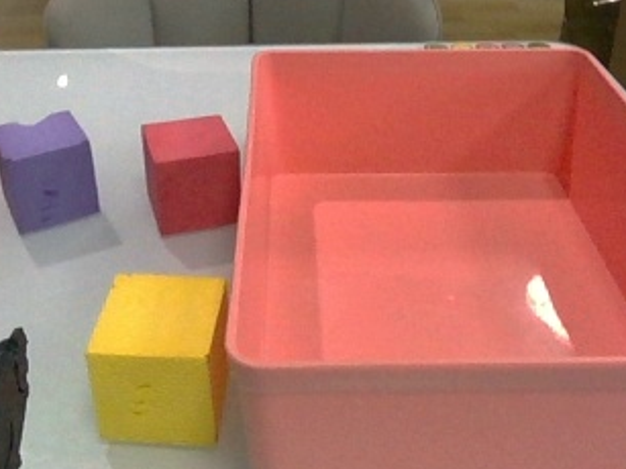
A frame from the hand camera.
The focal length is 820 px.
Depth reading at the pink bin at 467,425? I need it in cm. It's 35.3 cm away.
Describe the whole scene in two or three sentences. A pinkish-red, open-topped plastic bin with nothing inside takes up the right side of a pale table. To its left are a purple block, a red block and, closer to the camera, a yellow block. Part of a grey seat or similar object is visible beyond the far edge of the table, and a dark object pokes in at the lower left.
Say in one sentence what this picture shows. Three coloured blocks sit on a pale tabletop beside an empty pinkish-red plastic bin.
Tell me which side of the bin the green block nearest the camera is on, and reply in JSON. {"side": "left", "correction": "The block nearest the camera is yellow, not green."}
